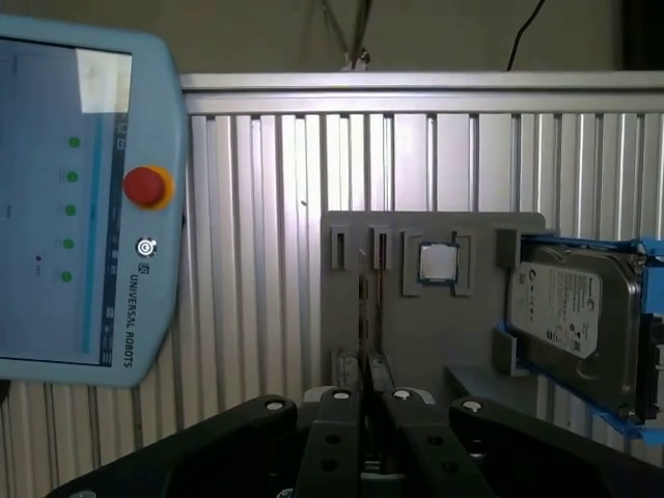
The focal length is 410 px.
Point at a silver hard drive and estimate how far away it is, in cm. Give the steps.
Location: (571, 312)
Endpoints: (577, 248), (577, 392)
Size in the image = 392 - 248 = 144 px
Real size ≈ 9.9 cm
Depth = focal length · real size / size in the image = 410 · 9.9 / 144 = 28.2 cm
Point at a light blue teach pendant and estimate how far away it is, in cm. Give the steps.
Location: (84, 208)
Endpoints: (94, 27), (94, 385)
Size in the image = 385 - 27 = 358 px
Real size ≈ 29.3 cm
Depth = focal length · real size / size in the image = 410 · 29.3 / 358 = 33.6 cm
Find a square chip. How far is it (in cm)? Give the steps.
Location: (438, 263)
Endpoints: (438, 243), (438, 282)
Size in the image = 282 - 243 = 39 px
Real size ≈ 3.5 cm
Depth = focal length · real size / size in the image = 410 · 3.5 / 39 = 36.8 cm
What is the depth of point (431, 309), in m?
0.377
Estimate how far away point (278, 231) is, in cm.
37.3
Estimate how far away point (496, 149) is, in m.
0.374
